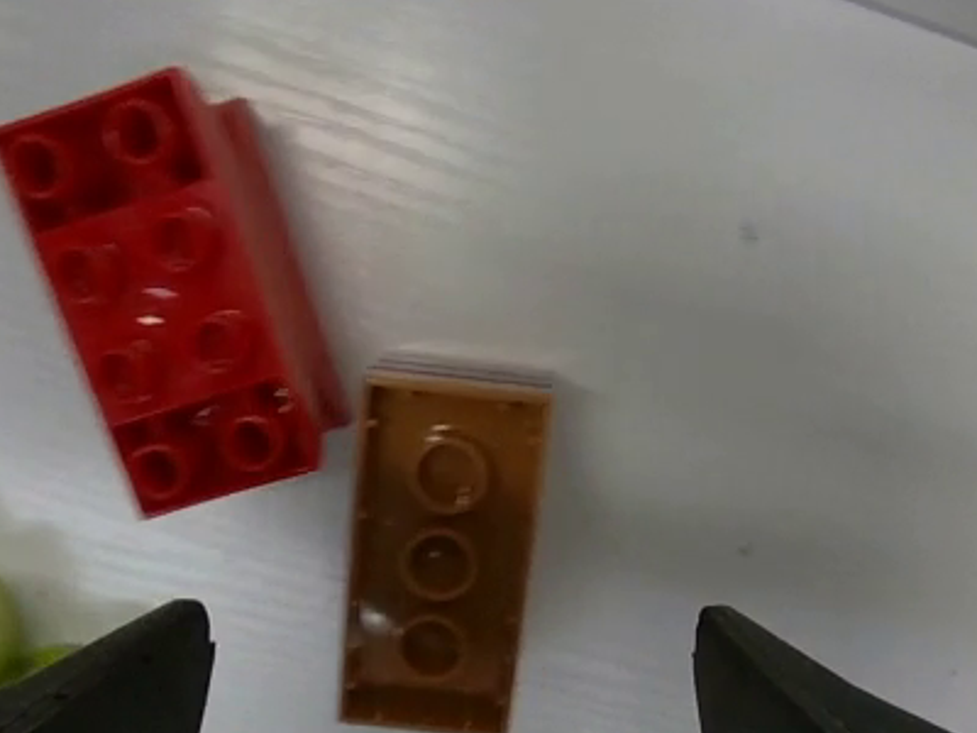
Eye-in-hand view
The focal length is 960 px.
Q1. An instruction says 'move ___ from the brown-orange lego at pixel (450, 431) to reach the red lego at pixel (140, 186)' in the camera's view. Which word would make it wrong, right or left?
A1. right

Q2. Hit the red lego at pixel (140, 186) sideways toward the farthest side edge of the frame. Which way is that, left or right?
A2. right

